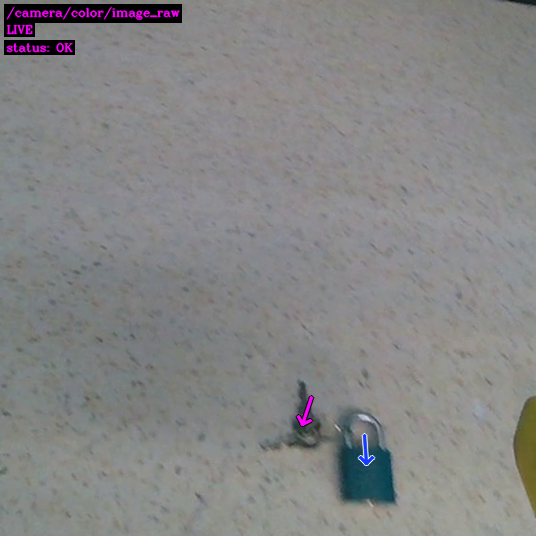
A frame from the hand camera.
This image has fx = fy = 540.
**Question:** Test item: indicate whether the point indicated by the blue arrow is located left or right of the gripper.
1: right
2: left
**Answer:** 1: right

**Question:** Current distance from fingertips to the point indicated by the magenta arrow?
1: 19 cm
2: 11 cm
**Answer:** 1: 19 cm

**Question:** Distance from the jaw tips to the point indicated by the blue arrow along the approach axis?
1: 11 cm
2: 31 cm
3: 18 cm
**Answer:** 1: 11 cm

